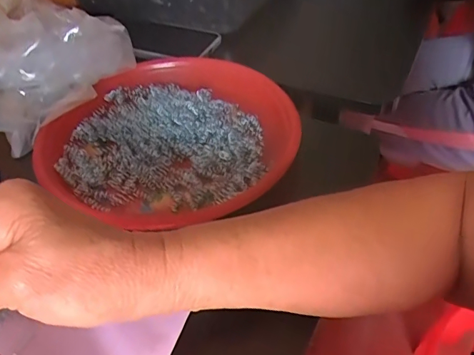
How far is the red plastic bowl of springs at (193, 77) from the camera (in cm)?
42.3
